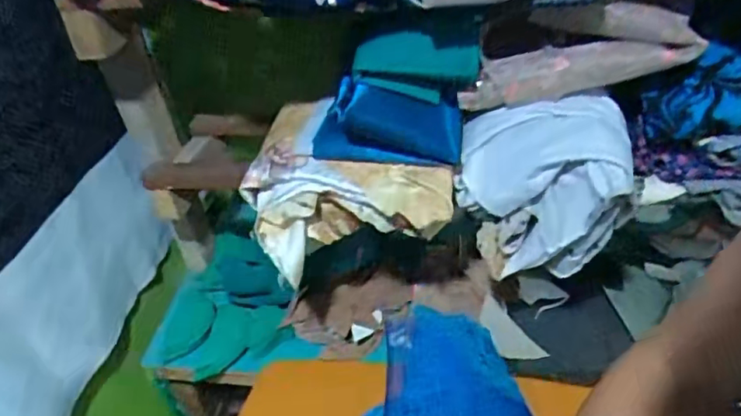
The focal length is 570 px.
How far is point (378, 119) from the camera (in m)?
0.599
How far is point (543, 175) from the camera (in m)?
0.581
